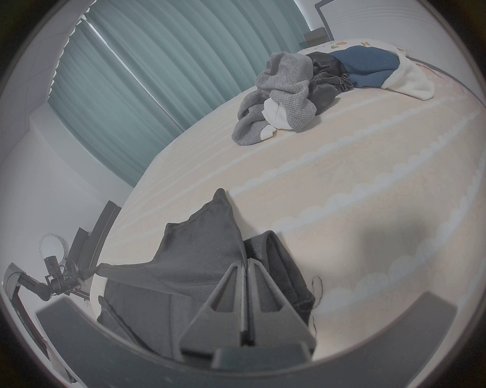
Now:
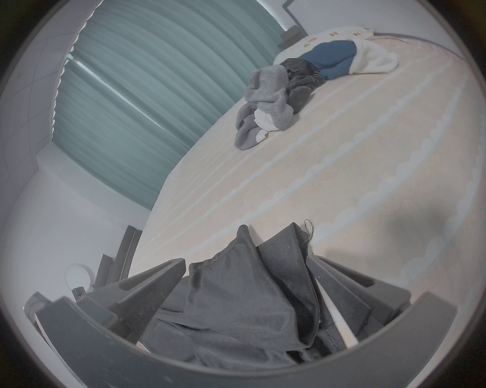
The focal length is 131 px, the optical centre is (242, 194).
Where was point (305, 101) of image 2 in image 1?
[330, 103]
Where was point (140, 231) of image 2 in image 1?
[119, 208]
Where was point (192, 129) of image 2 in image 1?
[192, 112]
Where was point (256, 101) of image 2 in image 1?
[270, 89]
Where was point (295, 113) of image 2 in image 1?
[316, 114]
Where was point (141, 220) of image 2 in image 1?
[123, 198]
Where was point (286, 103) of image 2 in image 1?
[308, 98]
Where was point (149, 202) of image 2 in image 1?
[134, 179]
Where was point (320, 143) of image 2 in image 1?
[349, 162]
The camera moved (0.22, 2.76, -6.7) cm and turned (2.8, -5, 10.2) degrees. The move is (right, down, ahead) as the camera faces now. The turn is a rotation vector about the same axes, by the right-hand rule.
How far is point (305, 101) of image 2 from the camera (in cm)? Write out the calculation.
In image 1: (330, 103)
Lens distortion: too large to triangulate
Estimated depth ≈ 26.2 cm
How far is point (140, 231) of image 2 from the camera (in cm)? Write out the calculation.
In image 1: (119, 208)
Lens distortion: too large to triangulate
Estimated depth ≈ 188.2 cm
